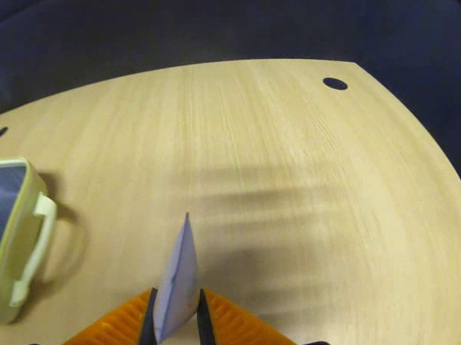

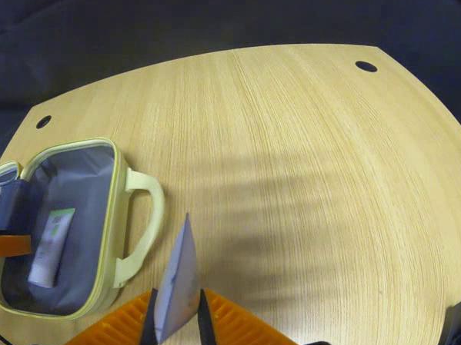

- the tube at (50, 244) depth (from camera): 0.276 metres.
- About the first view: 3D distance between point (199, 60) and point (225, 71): 0.070 metres.
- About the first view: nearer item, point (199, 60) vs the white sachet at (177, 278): The white sachet at (177, 278).
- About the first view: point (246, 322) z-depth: 0.098 metres.
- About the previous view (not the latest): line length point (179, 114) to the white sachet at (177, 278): 0.358 metres.
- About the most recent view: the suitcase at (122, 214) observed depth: 0.272 metres.
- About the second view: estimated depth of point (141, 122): 0.453 metres.
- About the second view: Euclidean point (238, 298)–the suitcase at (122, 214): 0.180 metres.
